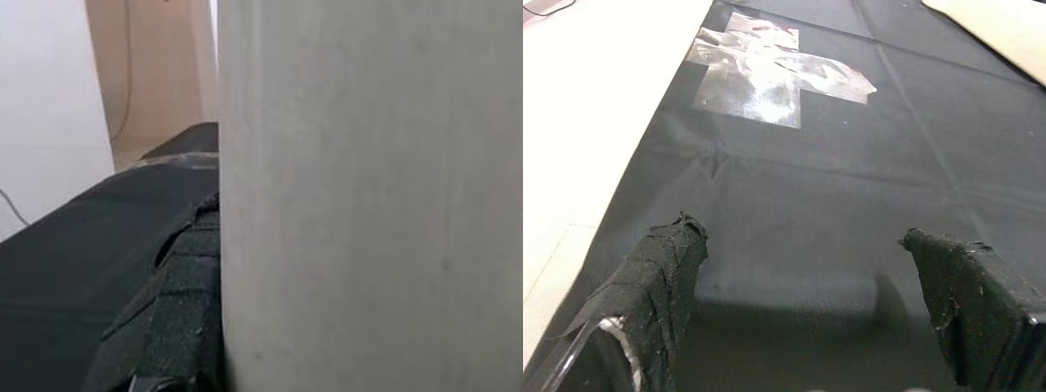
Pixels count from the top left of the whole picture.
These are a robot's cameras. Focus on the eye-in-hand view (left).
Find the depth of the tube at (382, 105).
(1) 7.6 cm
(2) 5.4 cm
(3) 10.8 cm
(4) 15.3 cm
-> 2
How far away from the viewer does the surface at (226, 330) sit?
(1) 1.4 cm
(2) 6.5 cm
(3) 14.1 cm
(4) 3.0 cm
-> 2
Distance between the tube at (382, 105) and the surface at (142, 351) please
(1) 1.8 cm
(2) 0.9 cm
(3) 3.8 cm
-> 3
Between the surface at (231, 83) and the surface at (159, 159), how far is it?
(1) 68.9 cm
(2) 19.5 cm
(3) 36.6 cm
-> 1
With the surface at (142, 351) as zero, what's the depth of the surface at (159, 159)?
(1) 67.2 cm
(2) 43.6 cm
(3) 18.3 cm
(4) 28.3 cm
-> 1
